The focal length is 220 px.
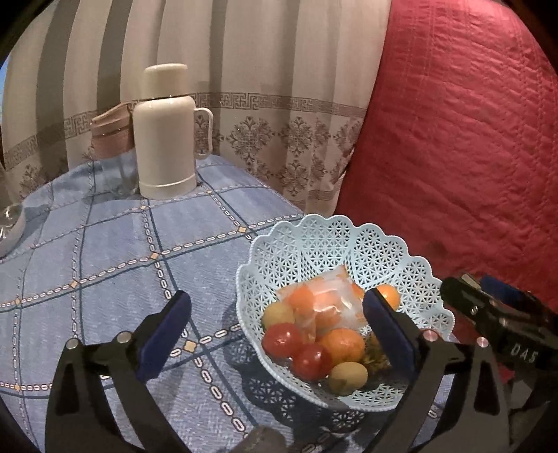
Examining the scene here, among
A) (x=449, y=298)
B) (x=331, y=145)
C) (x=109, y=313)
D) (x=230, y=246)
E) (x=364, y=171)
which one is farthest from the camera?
(x=364, y=171)

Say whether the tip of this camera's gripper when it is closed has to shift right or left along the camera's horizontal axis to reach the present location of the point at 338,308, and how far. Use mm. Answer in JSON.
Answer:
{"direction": "right", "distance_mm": 50}

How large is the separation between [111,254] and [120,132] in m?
0.210

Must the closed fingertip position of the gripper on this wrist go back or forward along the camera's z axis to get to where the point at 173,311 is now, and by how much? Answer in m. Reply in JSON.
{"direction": "back", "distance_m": 0.043}

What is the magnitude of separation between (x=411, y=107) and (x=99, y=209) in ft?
3.713

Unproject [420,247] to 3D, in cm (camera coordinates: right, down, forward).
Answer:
(62.3, 7.5, 77.6)

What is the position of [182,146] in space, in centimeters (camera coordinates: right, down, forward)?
(-16.3, -14.5, 32.7)

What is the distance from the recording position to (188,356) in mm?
150

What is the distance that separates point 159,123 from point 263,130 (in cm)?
46.5

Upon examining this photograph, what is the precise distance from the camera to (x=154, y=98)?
26.1 cm

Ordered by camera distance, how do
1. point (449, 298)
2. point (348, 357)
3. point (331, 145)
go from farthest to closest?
point (331, 145) → point (348, 357) → point (449, 298)

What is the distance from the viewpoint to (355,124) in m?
0.892

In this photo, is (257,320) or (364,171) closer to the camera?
(257,320)

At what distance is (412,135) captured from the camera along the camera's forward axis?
733mm

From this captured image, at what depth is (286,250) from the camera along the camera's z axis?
0.235 metres

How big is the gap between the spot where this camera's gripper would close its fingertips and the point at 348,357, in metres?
0.084

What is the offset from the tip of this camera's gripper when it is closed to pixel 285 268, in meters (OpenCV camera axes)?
(0.010, 0.007, 0.098)

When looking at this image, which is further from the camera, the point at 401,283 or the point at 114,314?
the point at 401,283

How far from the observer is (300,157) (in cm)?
74.3

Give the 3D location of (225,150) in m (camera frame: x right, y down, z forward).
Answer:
(-0.156, -0.243, 0.609)

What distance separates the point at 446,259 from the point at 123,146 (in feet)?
3.570

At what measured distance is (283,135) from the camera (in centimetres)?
70.6

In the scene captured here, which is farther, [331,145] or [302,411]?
[331,145]

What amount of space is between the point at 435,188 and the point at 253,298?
0.876 meters

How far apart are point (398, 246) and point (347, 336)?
0.144 meters

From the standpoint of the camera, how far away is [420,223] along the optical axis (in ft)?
2.511

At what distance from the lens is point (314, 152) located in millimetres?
831
